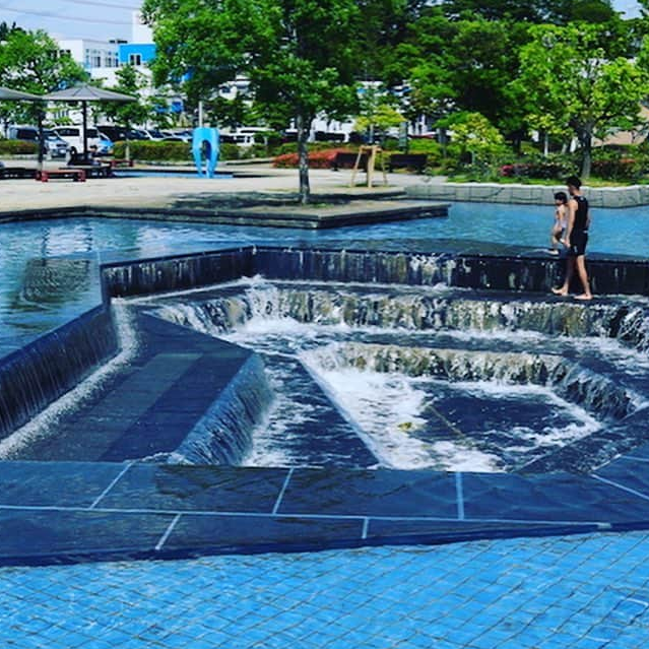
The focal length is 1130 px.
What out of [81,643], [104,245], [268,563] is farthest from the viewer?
[104,245]

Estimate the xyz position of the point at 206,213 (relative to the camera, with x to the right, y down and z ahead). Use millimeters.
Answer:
(-2431, -2285, 23747)

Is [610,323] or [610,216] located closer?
[610,323]

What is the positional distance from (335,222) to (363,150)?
72.4 ft

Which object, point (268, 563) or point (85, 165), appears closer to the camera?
point (268, 563)

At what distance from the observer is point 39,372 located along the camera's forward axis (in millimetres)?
10300

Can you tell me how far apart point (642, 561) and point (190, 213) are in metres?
19.2

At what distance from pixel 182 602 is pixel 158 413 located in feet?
16.2

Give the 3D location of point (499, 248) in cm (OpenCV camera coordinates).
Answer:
(284, -124, 1840)

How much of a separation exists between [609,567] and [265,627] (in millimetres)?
1714

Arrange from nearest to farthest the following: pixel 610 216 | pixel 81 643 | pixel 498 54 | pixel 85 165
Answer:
pixel 81 643
pixel 610 216
pixel 85 165
pixel 498 54

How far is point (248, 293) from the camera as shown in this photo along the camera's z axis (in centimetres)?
1660

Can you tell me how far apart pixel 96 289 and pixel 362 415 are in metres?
3.96

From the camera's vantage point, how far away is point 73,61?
48437 mm

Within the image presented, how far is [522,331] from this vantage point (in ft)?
50.3

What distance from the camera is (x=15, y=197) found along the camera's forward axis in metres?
28.3

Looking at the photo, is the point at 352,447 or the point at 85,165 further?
the point at 85,165

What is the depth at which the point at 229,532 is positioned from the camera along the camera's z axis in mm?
5805

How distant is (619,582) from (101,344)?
8.22 m

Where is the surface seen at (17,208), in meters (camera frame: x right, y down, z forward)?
(-6.42, -2.42, 24.27)

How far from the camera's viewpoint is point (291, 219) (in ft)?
74.9

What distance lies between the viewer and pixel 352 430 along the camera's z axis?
10577 mm

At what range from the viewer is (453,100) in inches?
1891
